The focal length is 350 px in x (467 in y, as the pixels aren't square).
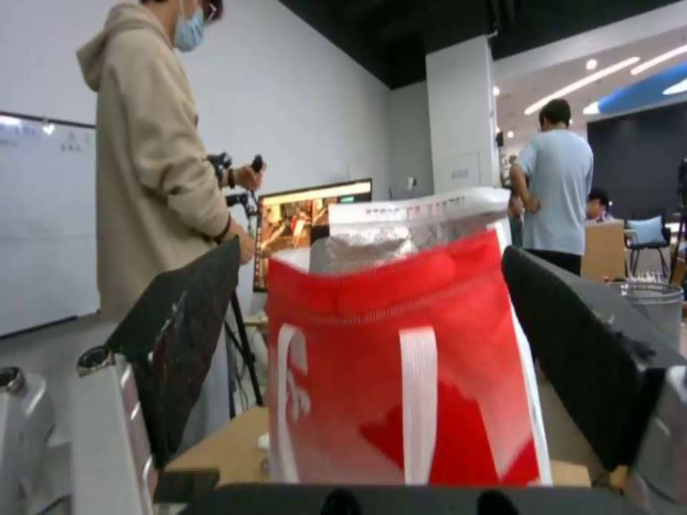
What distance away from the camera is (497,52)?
5666mm

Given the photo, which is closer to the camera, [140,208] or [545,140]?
[140,208]

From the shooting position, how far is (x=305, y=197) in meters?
1.634

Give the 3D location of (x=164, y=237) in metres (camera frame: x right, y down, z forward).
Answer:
(-0.508, -0.045, 0.991)

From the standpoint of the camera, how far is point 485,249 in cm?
24.7

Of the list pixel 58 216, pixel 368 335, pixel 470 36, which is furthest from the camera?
pixel 470 36

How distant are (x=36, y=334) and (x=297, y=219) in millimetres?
1978

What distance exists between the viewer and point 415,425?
207 mm

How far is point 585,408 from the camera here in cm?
9.0

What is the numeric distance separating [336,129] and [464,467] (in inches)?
202.82

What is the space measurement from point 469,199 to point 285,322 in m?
0.324

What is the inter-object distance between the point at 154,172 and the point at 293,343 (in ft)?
2.760

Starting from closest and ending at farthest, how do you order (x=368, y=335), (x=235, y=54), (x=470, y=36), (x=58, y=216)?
(x=368, y=335)
(x=58, y=216)
(x=235, y=54)
(x=470, y=36)

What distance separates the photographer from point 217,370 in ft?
3.910

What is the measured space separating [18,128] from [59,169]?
245 mm

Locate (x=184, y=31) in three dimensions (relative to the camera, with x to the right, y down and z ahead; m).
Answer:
(-0.528, -0.568, 1.154)

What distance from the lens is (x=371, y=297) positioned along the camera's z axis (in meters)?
0.225

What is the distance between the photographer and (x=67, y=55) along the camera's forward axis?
2.366m

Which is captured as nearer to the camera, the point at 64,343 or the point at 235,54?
the point at 64,343

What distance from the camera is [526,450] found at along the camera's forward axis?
0.872 ft

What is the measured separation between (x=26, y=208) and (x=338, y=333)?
264.2cm

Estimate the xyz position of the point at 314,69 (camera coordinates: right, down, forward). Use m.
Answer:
(-0.387, -1.956, 4.775)
